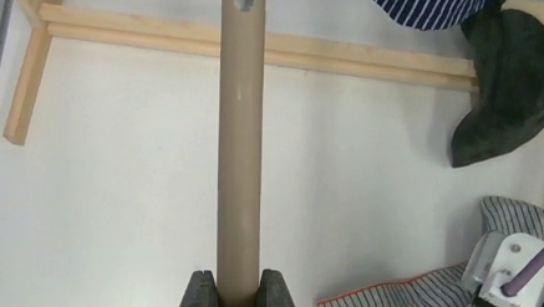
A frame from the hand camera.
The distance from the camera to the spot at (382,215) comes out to 55.4 cm.
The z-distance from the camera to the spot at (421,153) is 58.2 cm.
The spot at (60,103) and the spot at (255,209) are 50.7 cm apart.
